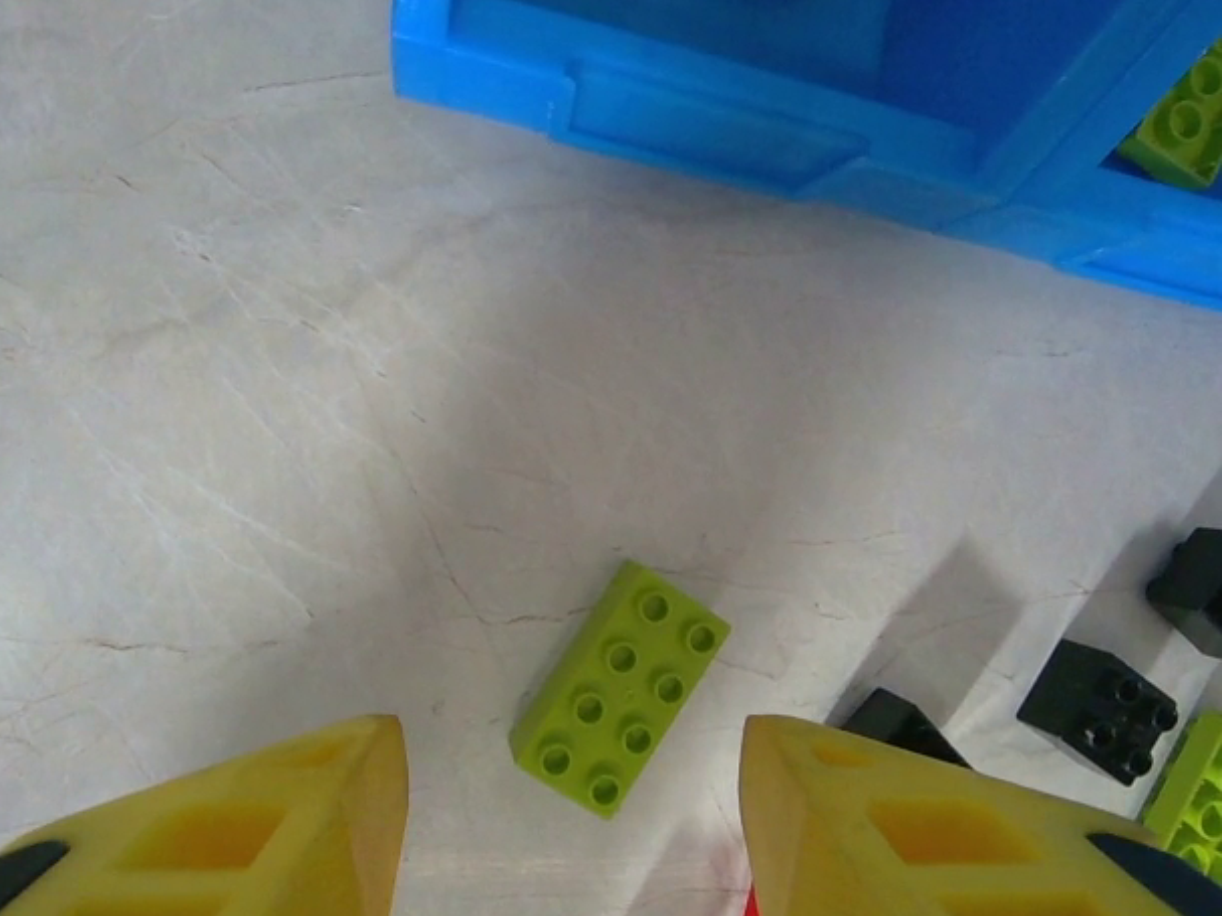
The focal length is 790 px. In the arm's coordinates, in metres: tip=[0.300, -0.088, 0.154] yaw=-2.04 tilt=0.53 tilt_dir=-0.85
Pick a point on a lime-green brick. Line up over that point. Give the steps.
Lime-green brick: pixel (598, 719)
Going straight down, the gripper lands at: (470, 599)
Error right in the image ≈ 0.031 m
Error up in the image ≈ -0.031 m
Image right, in the arm's axes = (cos(yaw), sin(yaw)) = (cos(-2.04), sin(-2.04)) = (-0.452, -0.892)
Image up, in the arm's axes = (-sin(yaw), cos(yaw)) = (0.892, -0.452)
Move = error right × image right + error up × image up = 0.031 × (-0.452, -0.892) + (-0.031) × (0.892, -0.452) = (-0.042, -0.014) m
New position = tip + move = (0.300, -0.088) + (-0.042, -0.014) = (0.258, -0.102) m
Distance to move = √((-0.042)² + (-0.014)²) = 0.044 m
Lined up to begin with (within 0.02 m)? 0.044 ≥ 0.02, so no
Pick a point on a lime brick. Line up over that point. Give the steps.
Lime brick: pixel (1174, 143)
Going straight down, the gripper lands at: (470, 599)
Error right in the image ≈ 0.222 m
Error up in the image ≈ 0.139 m
Image right, in the arm's axes = (cos(yaw), sin(yaw)) = (cos(-2.04), sin(-2.04)) = (-0.452, -0.892)
Image up, in the arm's axes = (-sin(yaw), cos(yaw)) = (0.892, -0.452)
Move = error right × image right + error up × image up = 0.222 × (-0.452, -0.892) + 0.139 × (0.892, -0.452) = (0.024, -0.261) m
New position = tip + move = (0.300, -0.088) + (0.024, -0.261) = (0.324, -0.349) m
Distance to move = √(0.024² + (-0.261)²) = 0.262 m
Lined up to begin with (within 0.02 m)? 0.262 ≥ 0.02, so no
